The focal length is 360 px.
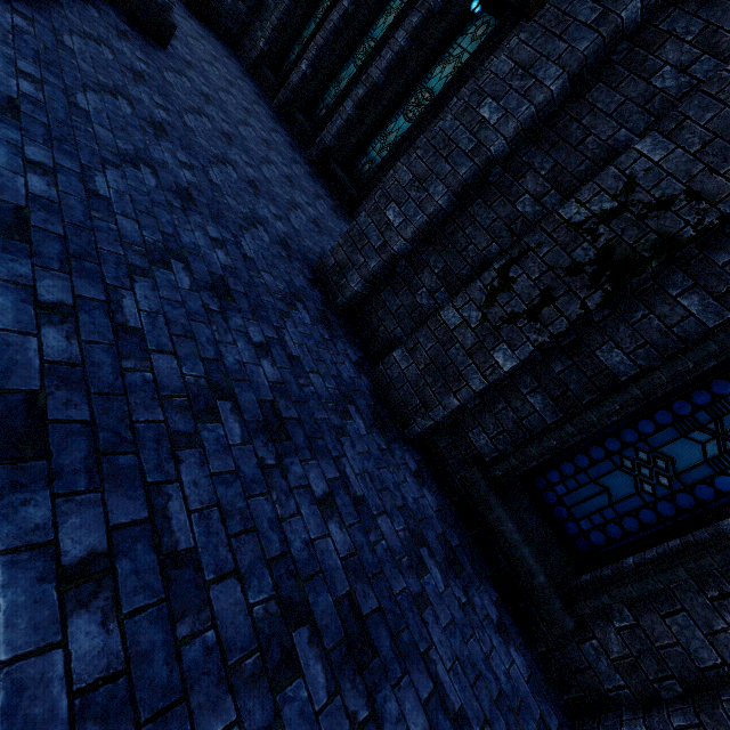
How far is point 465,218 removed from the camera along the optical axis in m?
4.40

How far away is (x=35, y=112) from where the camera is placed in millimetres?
3160

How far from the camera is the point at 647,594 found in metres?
3.07

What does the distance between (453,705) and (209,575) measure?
190 cm

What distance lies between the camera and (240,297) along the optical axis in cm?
363

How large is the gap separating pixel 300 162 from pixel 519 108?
7292 millimetres

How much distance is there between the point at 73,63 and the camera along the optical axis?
13.8ft

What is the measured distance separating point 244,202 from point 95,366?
3.93 meters

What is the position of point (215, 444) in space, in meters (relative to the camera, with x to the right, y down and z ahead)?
(-0.97, 0.51, 2.36)

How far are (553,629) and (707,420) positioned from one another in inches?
91.0

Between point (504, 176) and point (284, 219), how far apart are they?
3.46 meters

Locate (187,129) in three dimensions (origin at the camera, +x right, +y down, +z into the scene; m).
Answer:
(-2.64, -3.51, 5.44)

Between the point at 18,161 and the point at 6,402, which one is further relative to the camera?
the point at 18,161

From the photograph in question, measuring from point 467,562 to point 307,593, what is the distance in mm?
2020

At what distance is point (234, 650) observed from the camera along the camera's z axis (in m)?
1.72

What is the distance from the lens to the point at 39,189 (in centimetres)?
264

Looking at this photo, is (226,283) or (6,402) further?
(226,283)

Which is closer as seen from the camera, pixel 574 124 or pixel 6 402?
pixel 6 402

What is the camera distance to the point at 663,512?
3.40 m

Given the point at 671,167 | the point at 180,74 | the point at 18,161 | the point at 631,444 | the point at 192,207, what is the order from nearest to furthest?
the point at 18,161
the point at 671,167
the point at 631,444
the point at 192,207
the point at 180,74

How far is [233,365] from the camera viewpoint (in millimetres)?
2943

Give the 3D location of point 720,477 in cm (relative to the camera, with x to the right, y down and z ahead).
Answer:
(313, 99, 321)

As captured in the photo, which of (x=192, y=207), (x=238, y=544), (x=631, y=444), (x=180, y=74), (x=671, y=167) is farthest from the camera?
(x=180, y=74)
